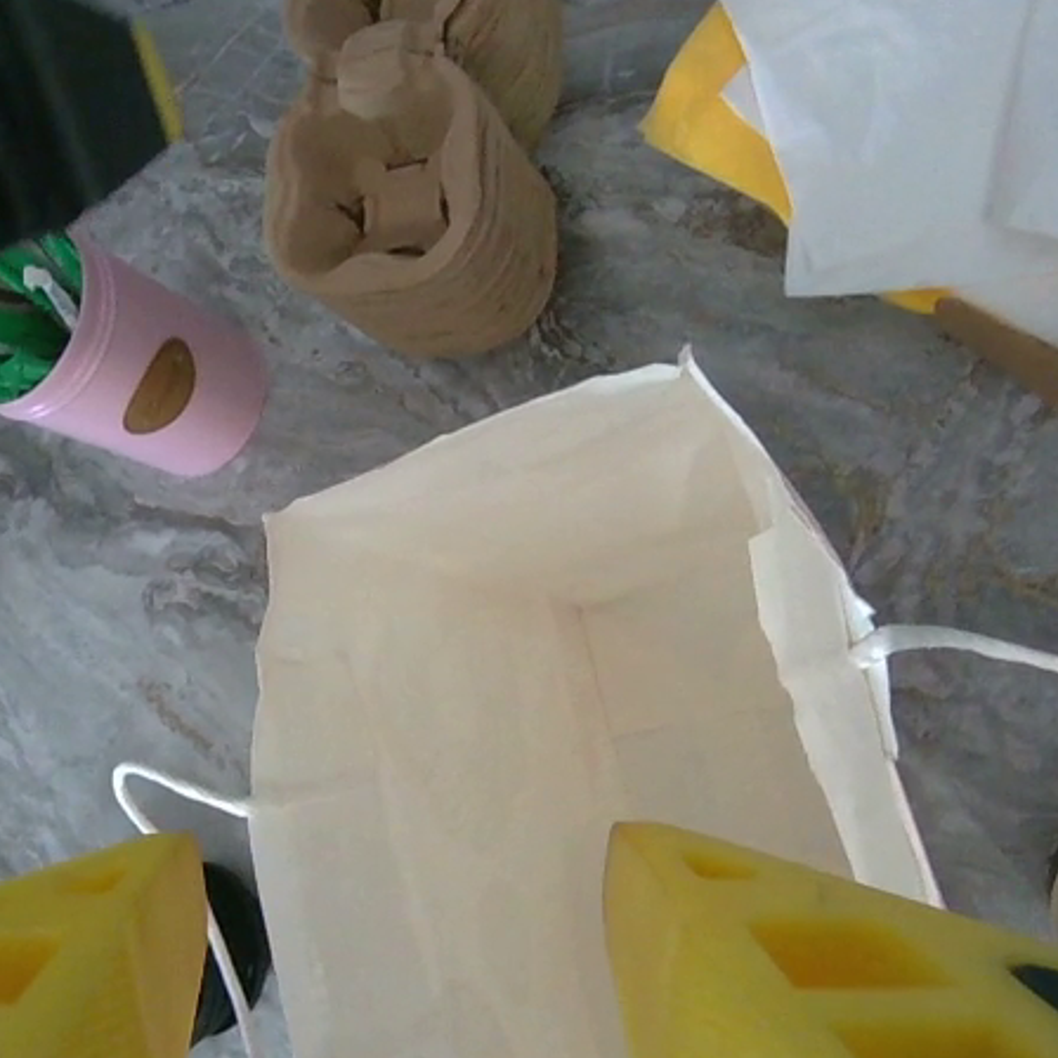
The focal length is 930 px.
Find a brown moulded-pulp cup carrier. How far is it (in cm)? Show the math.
Position in the image: (409, 213)
Edges: (302, 97), (520, 333)
Size in the image = √((520 − 302)² + (333 − 97)²) = 321 px
Physical size ≈ 15.0 cm
Depth = focal length × physical size / size in the image = 930 × 15.0 / 321 = 43.5 cm
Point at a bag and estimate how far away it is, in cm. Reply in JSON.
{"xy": [577, 617], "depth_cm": 45.8}
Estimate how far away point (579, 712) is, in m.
0.430
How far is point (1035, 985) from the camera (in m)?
0.060
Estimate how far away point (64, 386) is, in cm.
45.8
